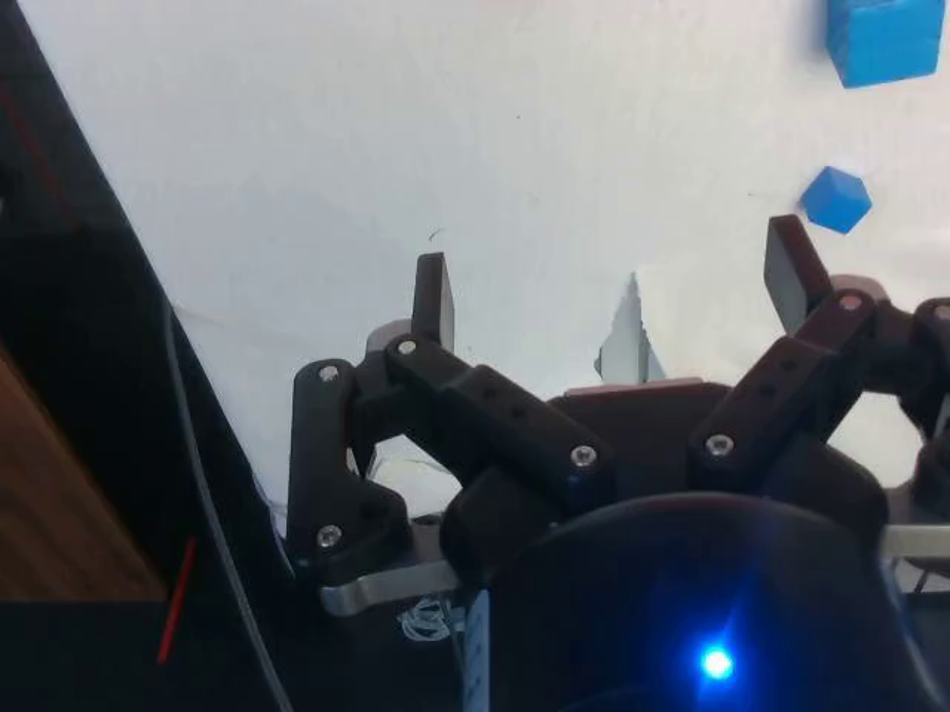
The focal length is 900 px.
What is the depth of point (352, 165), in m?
0.63
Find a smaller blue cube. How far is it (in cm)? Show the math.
Position in the image: (836, 200)
Endpoints: (817, 223), (856, 177)
Span in pixels = sqrt((856 - 817)^2 + (223 - 177)^2) = 60 px
True span: about 4.1 cm
Depth = focal length * true span / span in pixels = 900 * 4.1 / 60 = 61.5 cm
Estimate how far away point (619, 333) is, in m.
0.74
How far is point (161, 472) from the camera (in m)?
1.30
